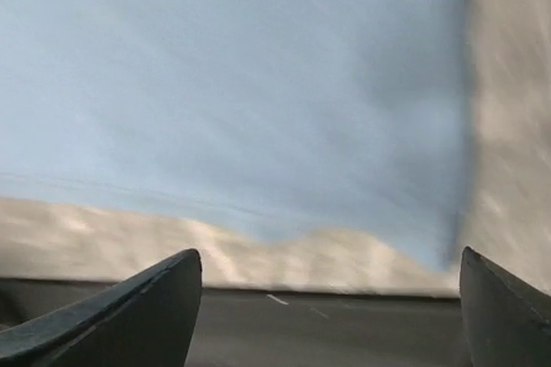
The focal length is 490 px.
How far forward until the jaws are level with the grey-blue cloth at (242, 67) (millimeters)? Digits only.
104
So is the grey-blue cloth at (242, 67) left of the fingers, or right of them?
left
